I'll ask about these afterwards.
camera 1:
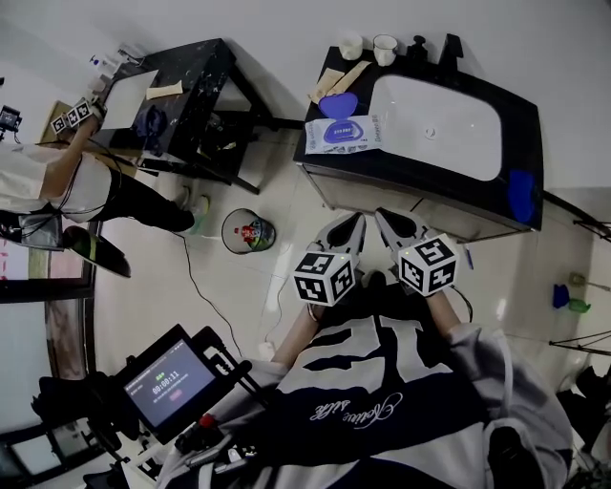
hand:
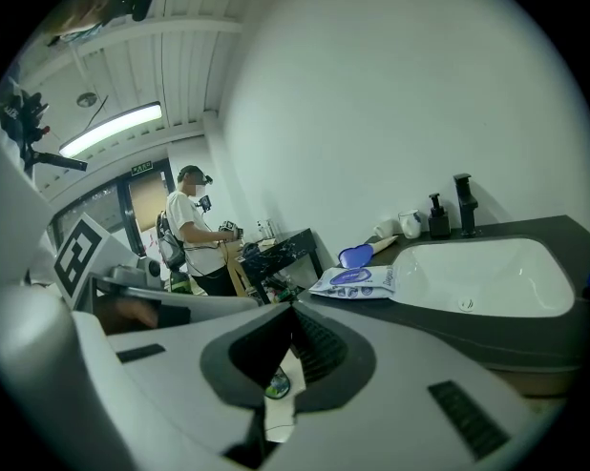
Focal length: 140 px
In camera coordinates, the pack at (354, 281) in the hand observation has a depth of 31.6 cm.
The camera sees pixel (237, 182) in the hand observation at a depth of 178.8 cm.
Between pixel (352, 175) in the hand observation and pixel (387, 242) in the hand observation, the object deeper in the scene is pixel (352, 175) in the hand observation.
